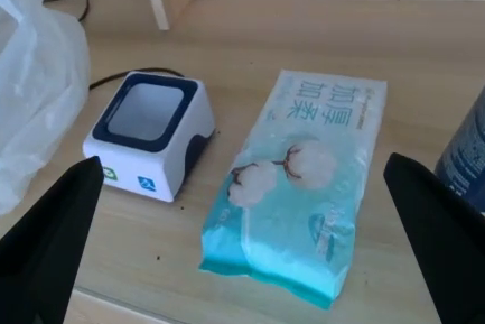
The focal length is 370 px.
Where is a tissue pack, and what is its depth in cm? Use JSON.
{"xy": [279, 228], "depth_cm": 26.0}
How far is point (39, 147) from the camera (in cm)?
36.0
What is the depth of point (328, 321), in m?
0.270
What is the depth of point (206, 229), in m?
0.277
